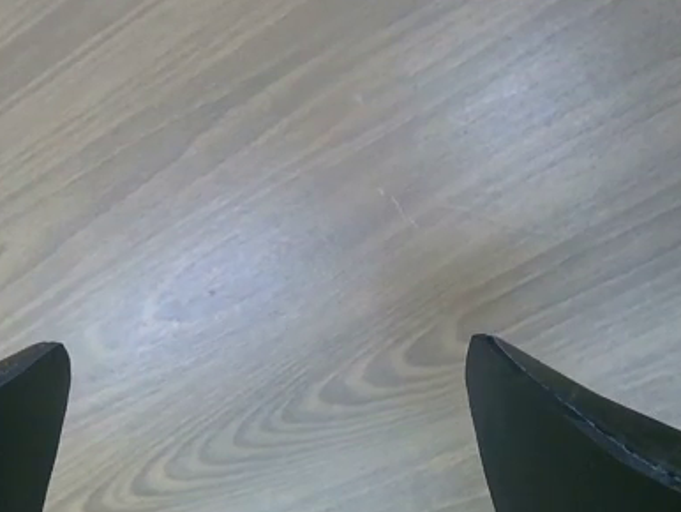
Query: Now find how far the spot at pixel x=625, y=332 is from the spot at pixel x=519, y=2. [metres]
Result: 0.137 m
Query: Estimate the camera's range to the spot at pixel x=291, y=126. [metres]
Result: 0.302 m
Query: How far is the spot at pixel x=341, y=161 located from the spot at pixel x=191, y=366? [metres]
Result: 0.116 m
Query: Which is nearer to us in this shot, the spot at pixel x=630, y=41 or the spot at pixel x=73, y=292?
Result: the spot at pixel x=630, y=41
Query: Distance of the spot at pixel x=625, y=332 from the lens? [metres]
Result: 0.282 m
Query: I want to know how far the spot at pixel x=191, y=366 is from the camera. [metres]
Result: 0.318 m
